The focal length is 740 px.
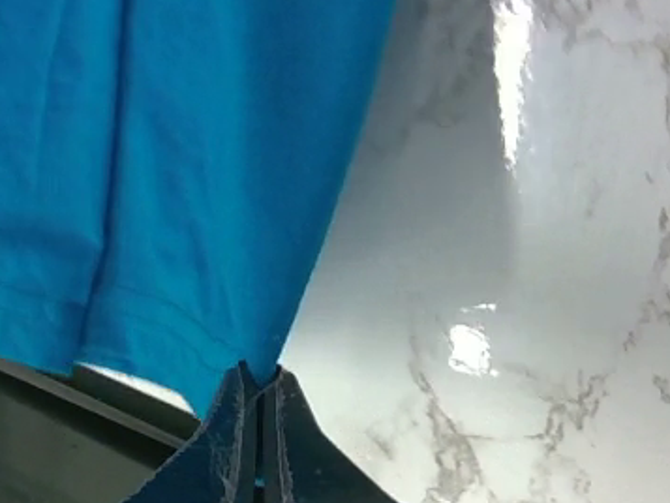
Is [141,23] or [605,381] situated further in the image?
[141,23]

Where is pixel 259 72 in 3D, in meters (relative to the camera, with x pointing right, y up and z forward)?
(-0.019, 0.044, 0.180)

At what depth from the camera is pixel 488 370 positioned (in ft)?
0.612

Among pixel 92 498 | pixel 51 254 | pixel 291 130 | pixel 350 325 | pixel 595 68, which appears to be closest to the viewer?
pixel 595 68

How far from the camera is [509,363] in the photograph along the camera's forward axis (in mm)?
183

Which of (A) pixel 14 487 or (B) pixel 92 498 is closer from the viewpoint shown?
(B) pixel 92 498

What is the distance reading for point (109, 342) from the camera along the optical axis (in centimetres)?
23.4

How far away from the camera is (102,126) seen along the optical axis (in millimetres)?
221

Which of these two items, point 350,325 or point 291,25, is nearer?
point 291,25

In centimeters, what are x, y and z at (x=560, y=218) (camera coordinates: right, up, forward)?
(5.0, 0.7, 16.9)

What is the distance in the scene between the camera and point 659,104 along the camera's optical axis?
153 millimetres

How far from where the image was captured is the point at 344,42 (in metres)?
0.172

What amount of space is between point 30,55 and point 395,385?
0.497ft

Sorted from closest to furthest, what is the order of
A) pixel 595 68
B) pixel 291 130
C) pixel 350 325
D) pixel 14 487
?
pixel 595 68 → pixel 291 130 → pixel 350 325 → pixel 14 487

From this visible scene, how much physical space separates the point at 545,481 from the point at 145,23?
165 mm

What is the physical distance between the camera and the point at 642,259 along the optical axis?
0.161 m

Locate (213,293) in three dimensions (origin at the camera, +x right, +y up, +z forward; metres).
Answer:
(-0.035, -0.012, 0.208)

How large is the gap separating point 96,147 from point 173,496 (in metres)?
0.163

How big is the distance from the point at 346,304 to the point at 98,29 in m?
0.109

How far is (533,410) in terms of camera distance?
0.182m

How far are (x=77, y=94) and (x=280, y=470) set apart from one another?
0.168 m

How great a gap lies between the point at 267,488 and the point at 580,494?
0.396ft

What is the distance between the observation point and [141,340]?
9.05 inches
